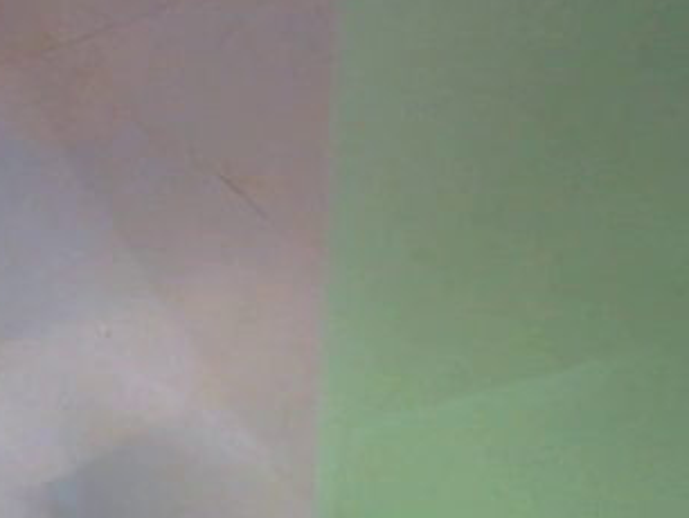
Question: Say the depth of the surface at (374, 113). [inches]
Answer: 2.8 inches

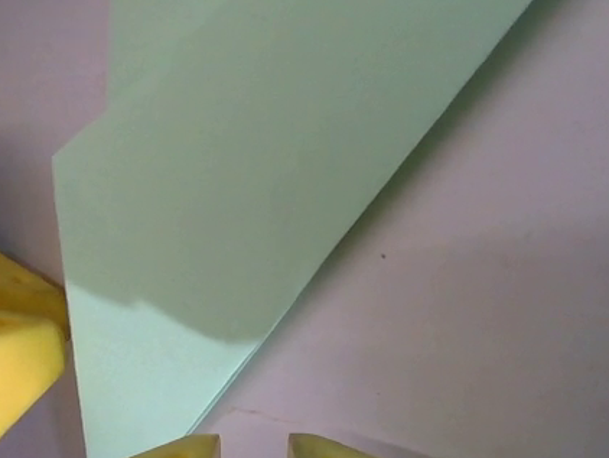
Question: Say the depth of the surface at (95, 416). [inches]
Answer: 5.2 inches

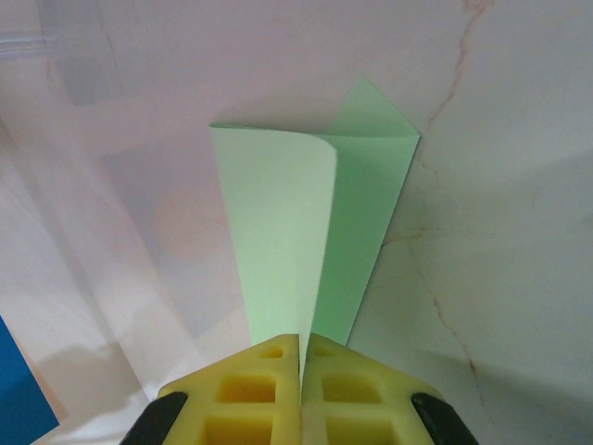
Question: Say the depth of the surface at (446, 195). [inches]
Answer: 2.9 inches

